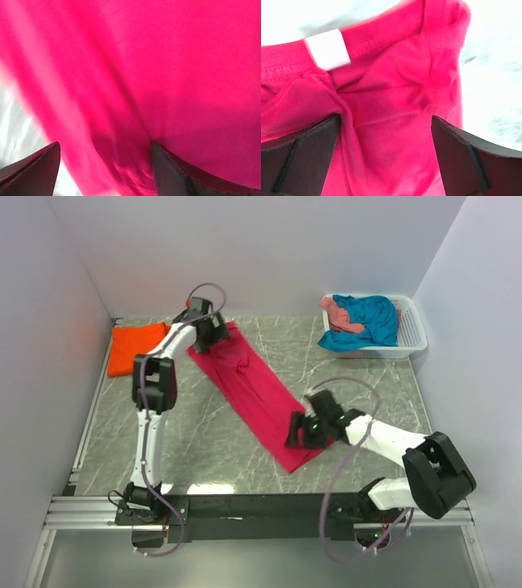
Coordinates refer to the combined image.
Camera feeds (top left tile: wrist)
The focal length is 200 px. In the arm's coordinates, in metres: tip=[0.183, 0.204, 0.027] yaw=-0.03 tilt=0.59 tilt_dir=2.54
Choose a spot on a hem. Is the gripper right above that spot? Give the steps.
Hem: pixel (134, 193)
Going straight down, the gripper lands at: (114, 136)
Error right in the picture: about 0.021 m
Error up in the picture: about -0.056 m
Picture right, in the arm's axes = (cos(yaw), sin(yaw)) = (cos(-0.03), sin(-0.03)) = (1.000, -0.030)
Picture up, in the arm's axes = (-sin(yaw), cos(yaw)) = (0.030, 1.000)
Move = error right * picture right + error up * picture up = 0.021 * (1.000, -0.030) + (-0.056) * (0.030, 1.000) = (0.019, -0.057) m
Target = tip + move = (0.183, 0.204) + (0.019, -0.057) = (0.202, 0.147) m
Distance to move = sqrt(0.019^2 + (-0.057)^2) = 0.060 m
Lined up (within 0.02 m)? 0.060 >= 0.02, so no
